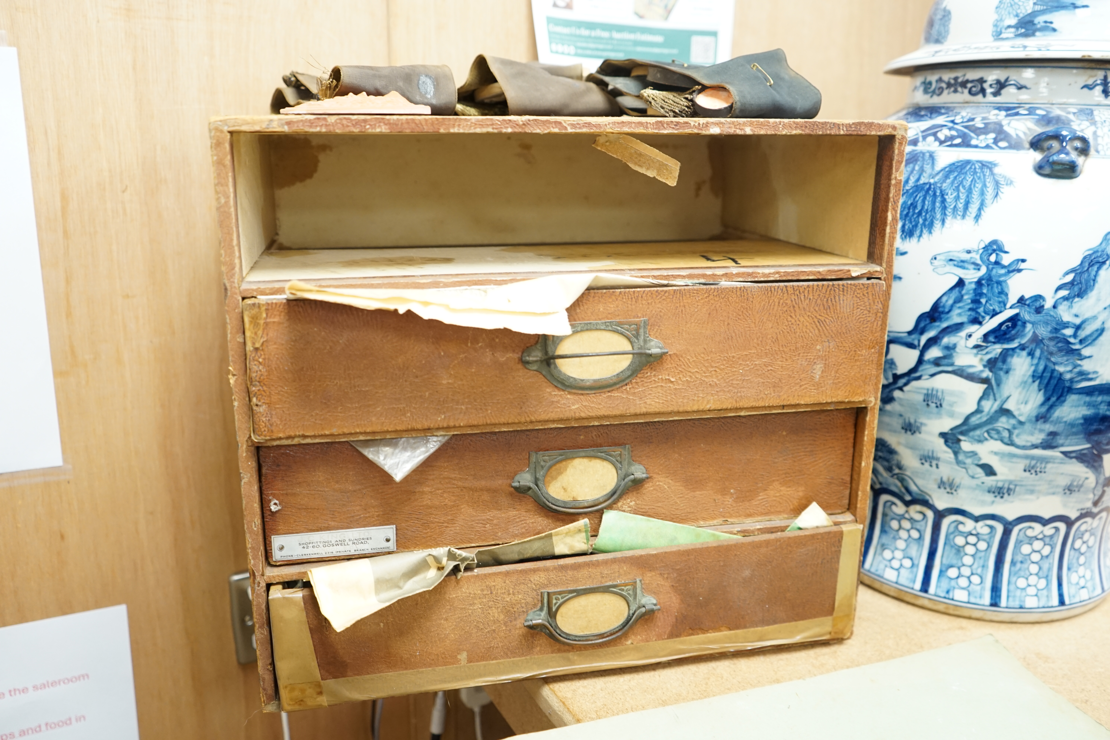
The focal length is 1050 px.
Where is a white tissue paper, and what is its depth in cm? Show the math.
Position in the image: (400, 453)
Opposite edges: (355, 448), (450, 438)
Apparent size = √((450 − 355)² + (448 − 438)²) = 96 px
True size ≈ 5.5 cm
Depth = focal length × true size ÷ apparent size = 1050 × 5.5 ÷ 96 = 60.2 cm
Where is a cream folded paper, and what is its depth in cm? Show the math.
Position in the image: (482, 300)
Opposite edges: (289, 296), (675, 283)
Apparent size = √((675 − 289)² + (296 − 283)²) = 386 px
True size ≈ 20.9 cm
Depth = focal length × true size ÷ apparent size = 1050 × 20.9 ÷ 386 = 56.9 cm
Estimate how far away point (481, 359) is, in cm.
59.4
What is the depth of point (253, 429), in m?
0.581
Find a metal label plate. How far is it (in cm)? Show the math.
Position in the image: (334, 543)
Opposite edges: (272, 548), (396, 537)
Apparent size = √((396 − 272)² + (548 − 537)²) = 124 px
True size ≈ 7.3 cm
Depth = focal length × true size ÷ apparent size = 1050 × 7.3 ÷ 124 = 61.8 cm
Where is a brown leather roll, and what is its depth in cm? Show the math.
Position in the image: (537, 89)
Opposite edges: (467, 74), (619, 109)
Apparent size = √((619 − 467)² + (109 − 74)²) = 156 px
True size ≈ 8.9 cm
Depth = focal length × true size ÷ apparent size = 1050 × 8.9 ÷ 156 = 59.9 cm
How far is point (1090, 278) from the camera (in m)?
0.644
